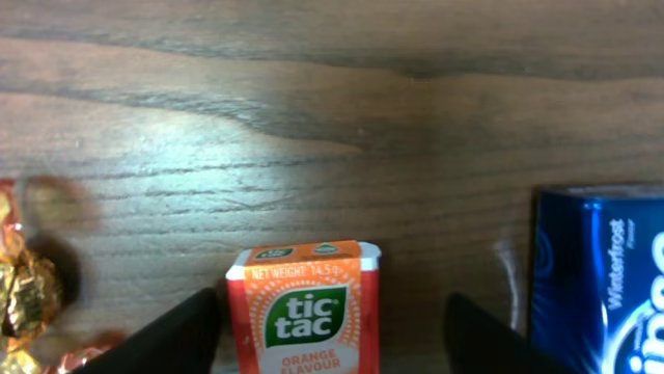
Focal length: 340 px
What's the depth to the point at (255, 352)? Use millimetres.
84 millimetres, roughly.
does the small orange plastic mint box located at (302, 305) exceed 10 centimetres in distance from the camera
no
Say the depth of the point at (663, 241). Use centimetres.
8 centimetres or so.
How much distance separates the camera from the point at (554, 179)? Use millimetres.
I'd estimate 104 millimetres.
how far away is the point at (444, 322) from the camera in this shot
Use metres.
Close to 0.11 metres.
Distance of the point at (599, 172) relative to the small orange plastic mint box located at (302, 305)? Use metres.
Around 0.10 metres, point to point.
